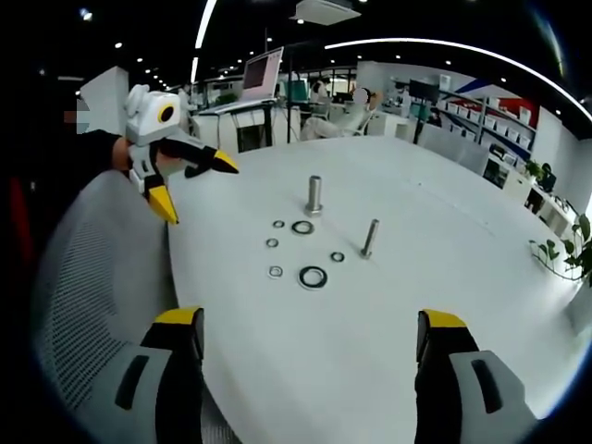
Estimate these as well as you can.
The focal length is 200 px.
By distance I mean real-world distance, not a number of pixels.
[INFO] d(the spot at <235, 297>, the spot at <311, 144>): 0.64 metres
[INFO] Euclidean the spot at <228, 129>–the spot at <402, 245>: 1.95 metres
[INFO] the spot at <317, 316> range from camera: 0.19 metres
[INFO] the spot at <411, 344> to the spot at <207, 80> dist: 5.54 metres
